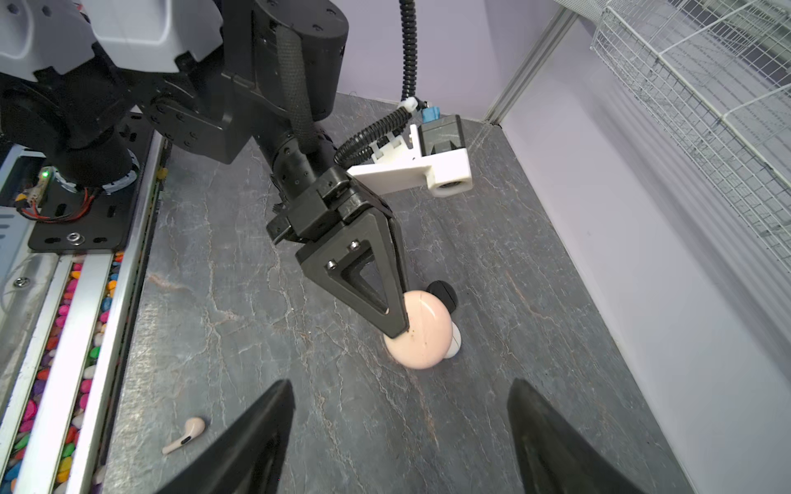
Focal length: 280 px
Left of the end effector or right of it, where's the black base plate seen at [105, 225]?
left
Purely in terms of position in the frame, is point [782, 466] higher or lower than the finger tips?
lower
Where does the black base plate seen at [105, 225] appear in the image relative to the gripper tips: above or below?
above
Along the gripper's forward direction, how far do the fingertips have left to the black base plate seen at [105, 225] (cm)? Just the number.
21.6
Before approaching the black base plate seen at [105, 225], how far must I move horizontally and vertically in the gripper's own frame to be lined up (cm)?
left: 31.7 and down: 3.7
